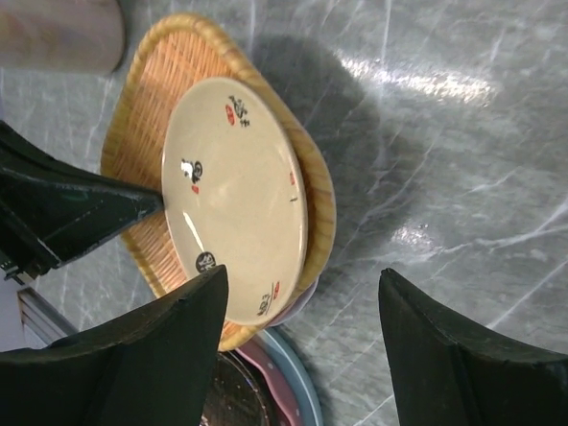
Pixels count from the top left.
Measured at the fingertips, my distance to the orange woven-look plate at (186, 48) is 6.9 inches.
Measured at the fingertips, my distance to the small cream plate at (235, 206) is 4.4 inches.
